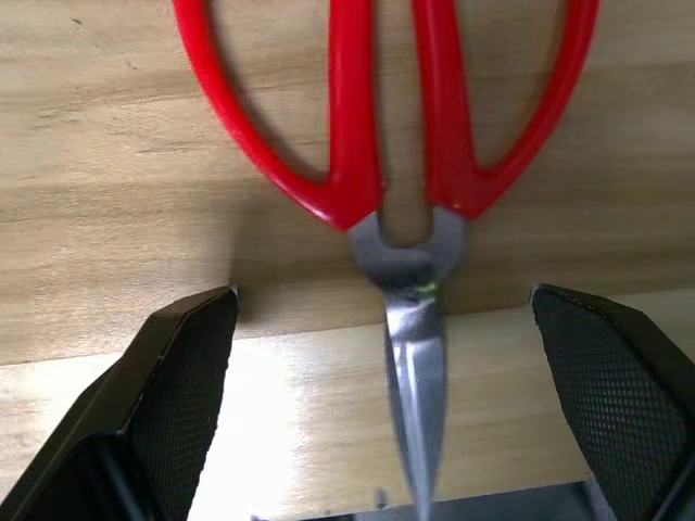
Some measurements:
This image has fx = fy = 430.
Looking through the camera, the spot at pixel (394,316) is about 10 cm away.
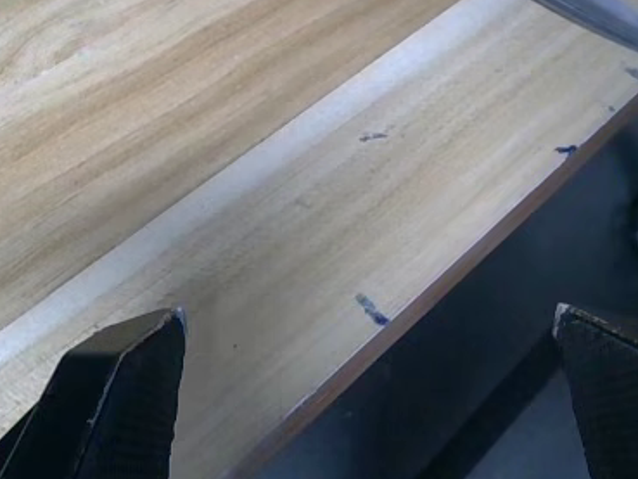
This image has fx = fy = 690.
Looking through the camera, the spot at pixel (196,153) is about 18 cm away.
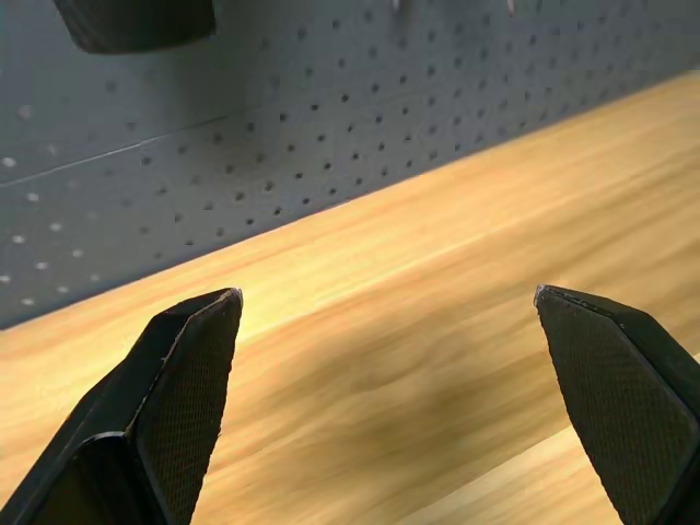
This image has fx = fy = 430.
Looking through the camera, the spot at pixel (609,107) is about 41 cm away.
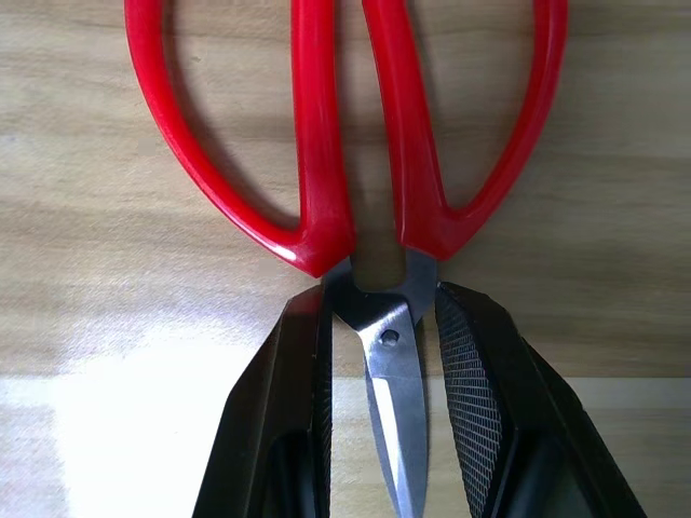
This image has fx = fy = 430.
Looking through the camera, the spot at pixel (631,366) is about 11 cm away.
